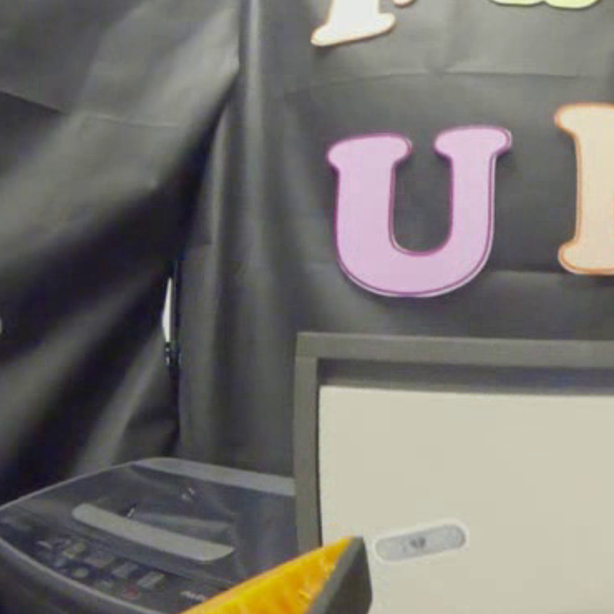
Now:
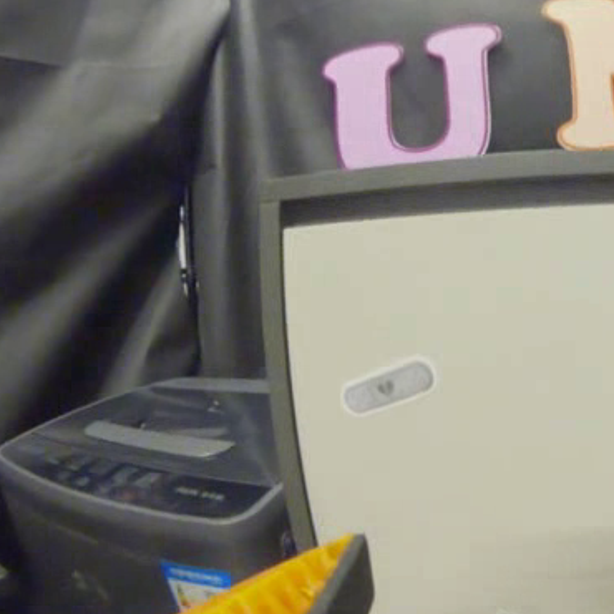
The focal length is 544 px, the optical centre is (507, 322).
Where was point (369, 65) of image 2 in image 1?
[375, 156]
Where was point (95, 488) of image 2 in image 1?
[92, 581]
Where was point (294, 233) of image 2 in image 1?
[331, 391]
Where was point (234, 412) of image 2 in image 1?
[216, 507]
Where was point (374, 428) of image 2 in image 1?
[402, 573]
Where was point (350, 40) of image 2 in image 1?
[359, 126]
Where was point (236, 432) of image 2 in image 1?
[235, 537]
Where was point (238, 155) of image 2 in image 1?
[232, 231]
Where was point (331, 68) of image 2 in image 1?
[336, 154]
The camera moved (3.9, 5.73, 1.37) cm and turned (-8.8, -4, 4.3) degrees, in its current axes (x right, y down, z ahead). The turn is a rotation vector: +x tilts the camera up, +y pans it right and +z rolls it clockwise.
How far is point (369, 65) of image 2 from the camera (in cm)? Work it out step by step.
Same point in image 1: (375, 156)
Lens distortion: too large to triangulate
Depth ≈ 77.8 cm
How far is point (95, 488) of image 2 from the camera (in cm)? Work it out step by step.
Same point in image 1: (92, 581)
Lens distortion: too large to triangulate
Depth ≈ 35.0 cm
